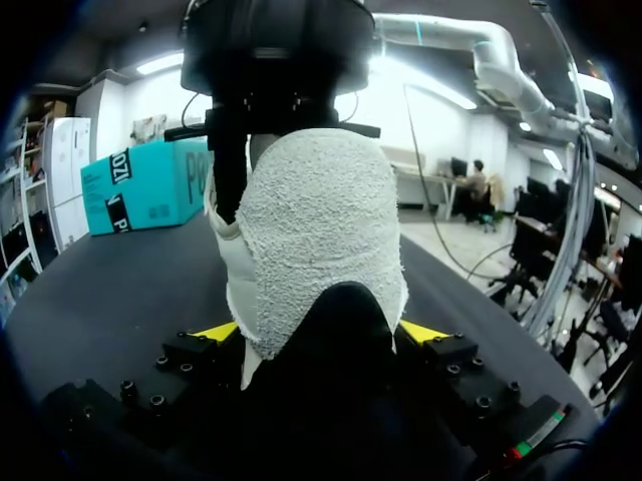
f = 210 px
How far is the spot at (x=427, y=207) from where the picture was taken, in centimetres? about 379.0 centimetres
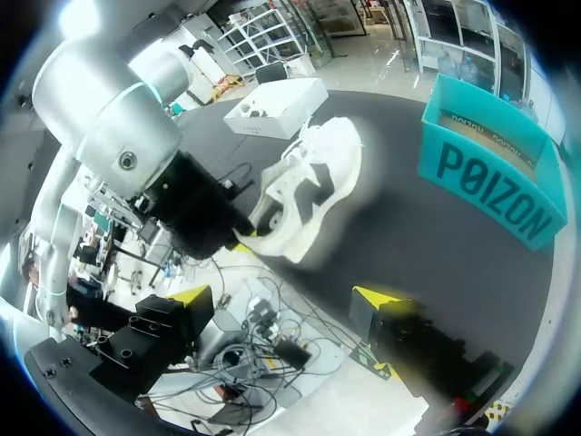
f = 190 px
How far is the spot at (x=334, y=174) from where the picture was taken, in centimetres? about 29.0 centimetres
